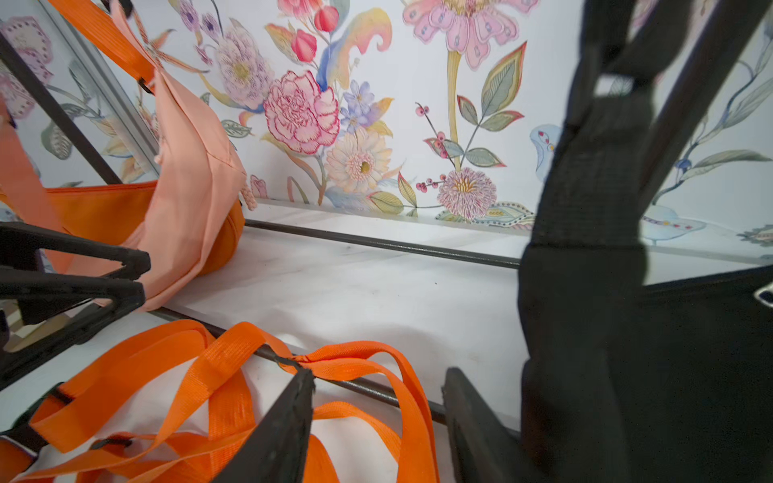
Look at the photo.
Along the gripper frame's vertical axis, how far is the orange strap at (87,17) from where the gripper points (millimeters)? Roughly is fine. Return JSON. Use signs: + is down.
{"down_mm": -145}
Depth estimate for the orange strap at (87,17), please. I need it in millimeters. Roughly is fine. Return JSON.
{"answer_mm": 261}
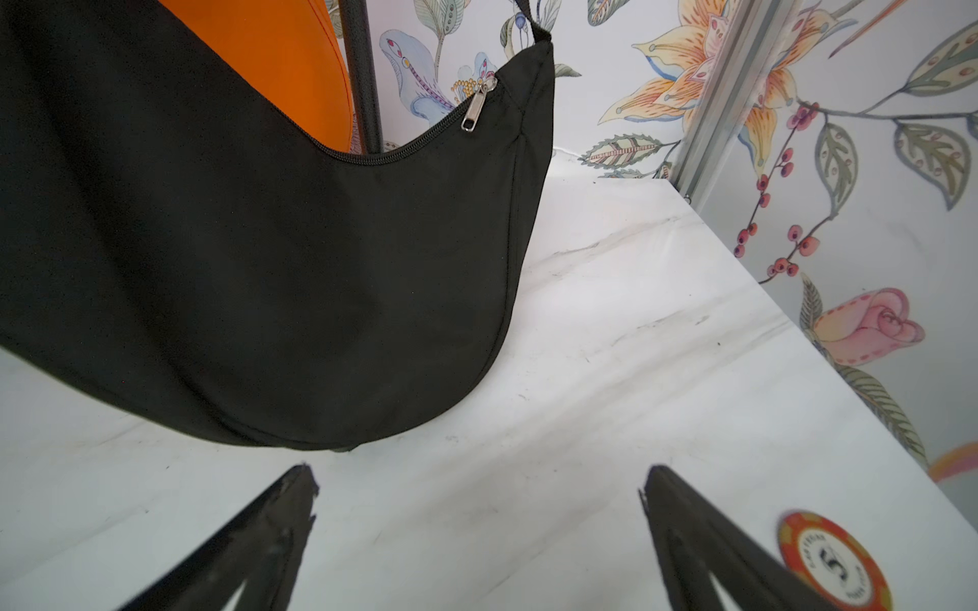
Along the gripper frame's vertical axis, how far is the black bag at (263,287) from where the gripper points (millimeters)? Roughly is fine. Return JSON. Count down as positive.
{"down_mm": -29}
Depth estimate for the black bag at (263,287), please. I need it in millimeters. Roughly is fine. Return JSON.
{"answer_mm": 135}
